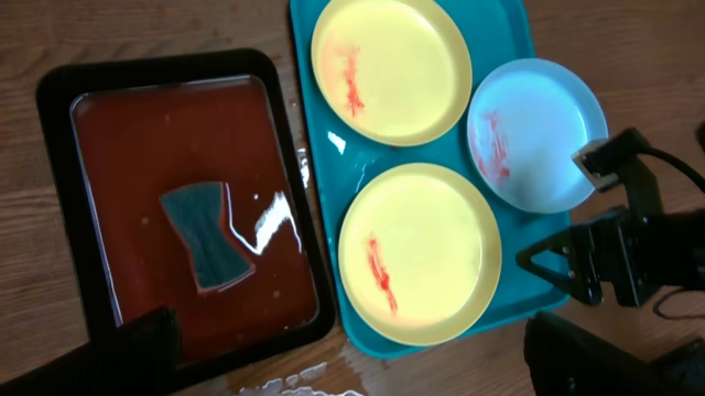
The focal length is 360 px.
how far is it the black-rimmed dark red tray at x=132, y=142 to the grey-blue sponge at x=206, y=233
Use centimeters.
10.7 centimeters

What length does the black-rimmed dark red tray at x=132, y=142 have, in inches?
11.4 inches

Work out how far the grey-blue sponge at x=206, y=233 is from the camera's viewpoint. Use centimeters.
31.2 centimeters

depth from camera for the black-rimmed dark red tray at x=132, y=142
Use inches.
12.5 inches

